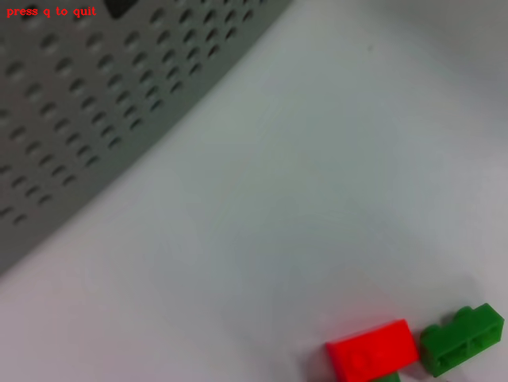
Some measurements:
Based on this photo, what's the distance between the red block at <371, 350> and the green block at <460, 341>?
~34 mm
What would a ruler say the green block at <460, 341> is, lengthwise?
around 34 mm
